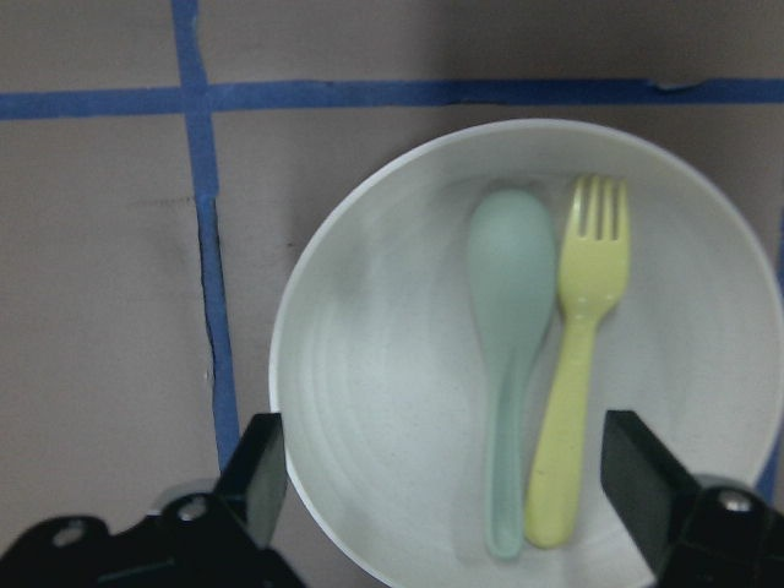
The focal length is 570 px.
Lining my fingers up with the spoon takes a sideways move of twenty-nine millimetres to the right.
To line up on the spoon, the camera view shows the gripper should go up.
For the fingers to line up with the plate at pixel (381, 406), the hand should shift twenty-two millimetres to the left.
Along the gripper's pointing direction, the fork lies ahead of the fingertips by seventy-two millimetres.
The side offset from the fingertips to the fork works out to fifty-seven millimetres to the right.
